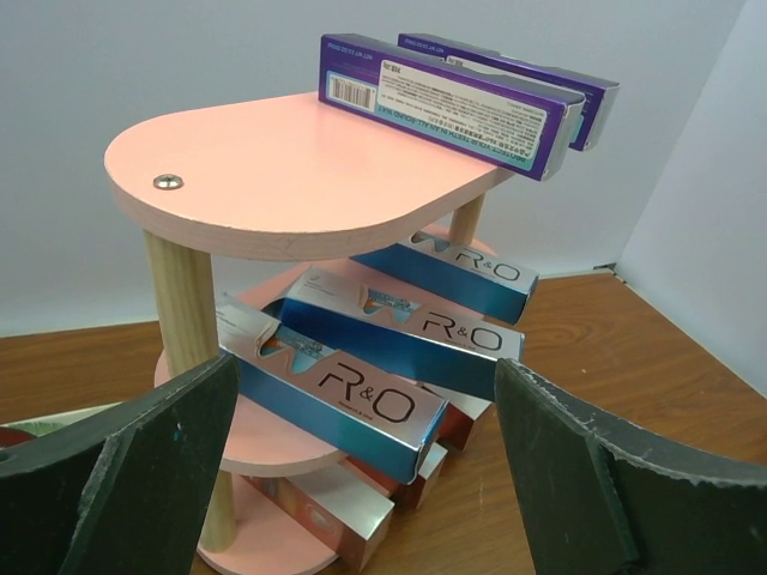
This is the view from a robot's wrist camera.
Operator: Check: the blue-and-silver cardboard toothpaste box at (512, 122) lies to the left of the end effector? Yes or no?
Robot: No.
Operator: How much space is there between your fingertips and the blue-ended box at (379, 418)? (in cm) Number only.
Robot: 14.4
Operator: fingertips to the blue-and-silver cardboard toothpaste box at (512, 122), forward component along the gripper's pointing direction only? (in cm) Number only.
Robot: 18.4
